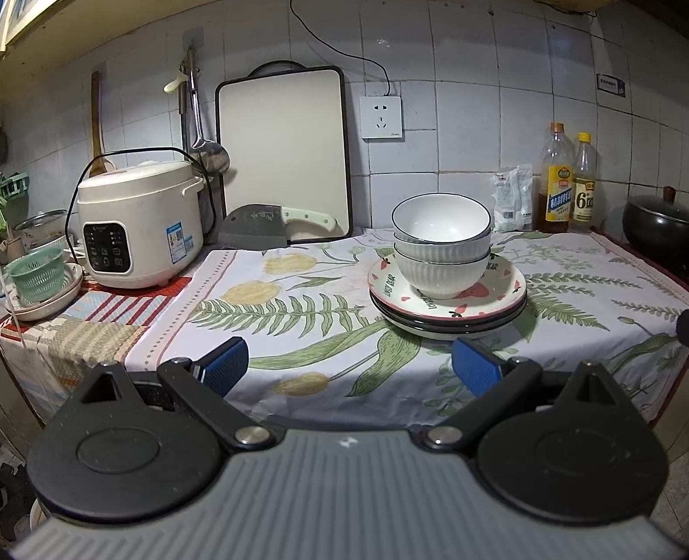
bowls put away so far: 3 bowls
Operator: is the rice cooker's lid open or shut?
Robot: the rice cooker's lid is shut.
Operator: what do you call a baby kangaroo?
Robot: a joey
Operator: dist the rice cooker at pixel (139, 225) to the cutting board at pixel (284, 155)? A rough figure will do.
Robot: About 13 inches.
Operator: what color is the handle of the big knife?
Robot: white
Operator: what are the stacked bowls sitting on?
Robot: a stack of plates
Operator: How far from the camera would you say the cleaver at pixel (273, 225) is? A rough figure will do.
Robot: About 26 inches.
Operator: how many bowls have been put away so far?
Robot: 3 bowls
